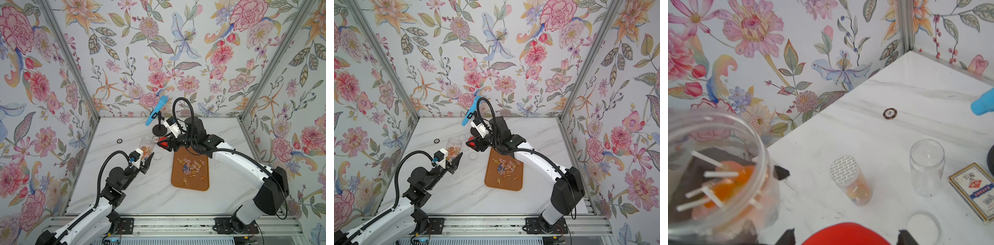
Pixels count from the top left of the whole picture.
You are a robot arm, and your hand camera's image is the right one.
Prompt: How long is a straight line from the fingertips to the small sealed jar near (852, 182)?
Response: 20.8 centimetres

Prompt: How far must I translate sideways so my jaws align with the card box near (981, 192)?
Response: right: 24.2 centimetres

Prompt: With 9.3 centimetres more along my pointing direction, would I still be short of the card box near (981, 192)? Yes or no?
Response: yes

